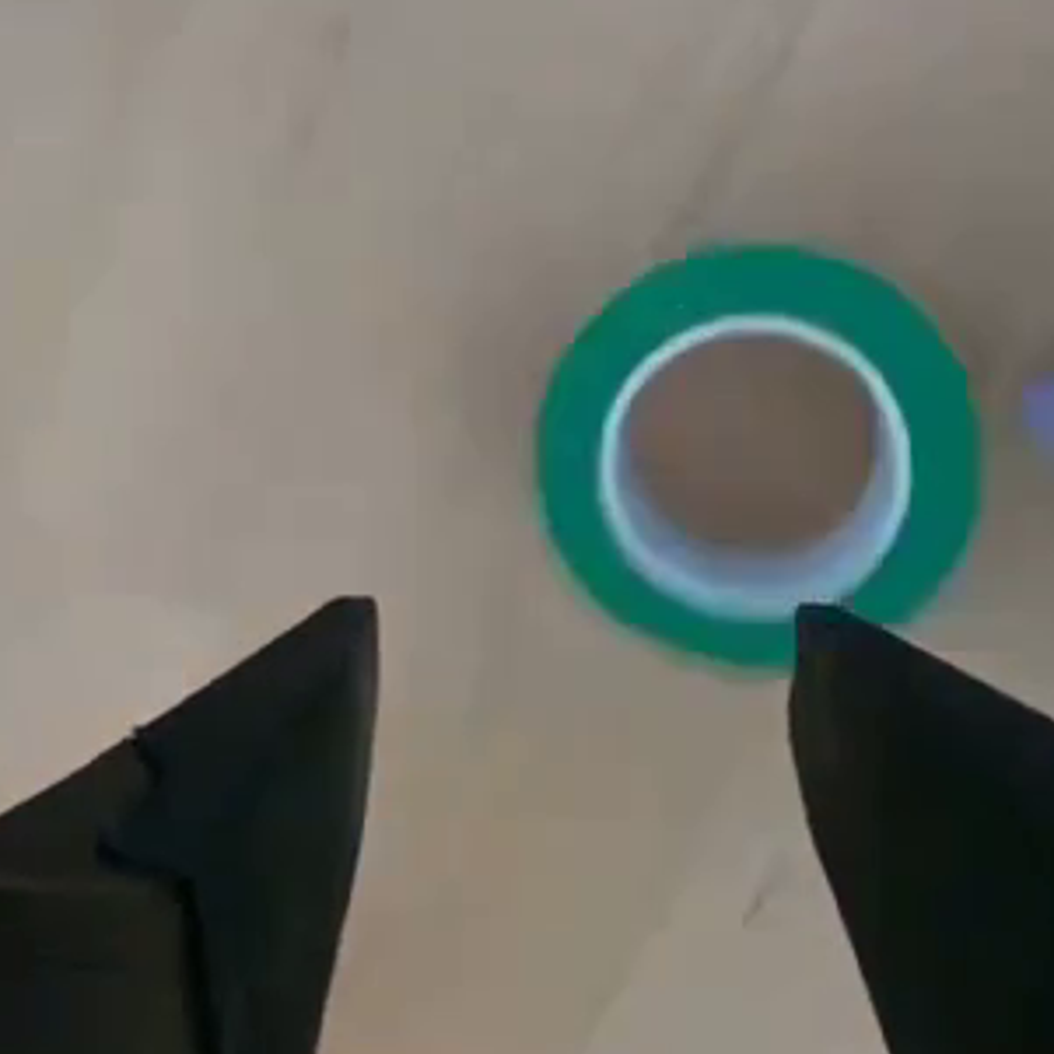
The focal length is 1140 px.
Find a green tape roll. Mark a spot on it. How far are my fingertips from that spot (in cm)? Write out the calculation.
Where the fingertips would meet: pixel (578, 650), depth ≈ 11.0 cm
Green tape roll: pixel (709, 597), depth ≈ 16.0 cm
Ahead = object depth - fingertip depth = 16.0 - 11.0 = 5.0 cm
Right of the fingertips ≈ 2.3 cm
Down from the fingertips ≈ 0.1 cm
Distance = √(ahead² + right² + down²) = √(5.0² + 2.3² + 0.1²) = 5.5 cm
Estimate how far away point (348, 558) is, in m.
0.20
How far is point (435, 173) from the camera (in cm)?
18.0
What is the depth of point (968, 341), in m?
0.17
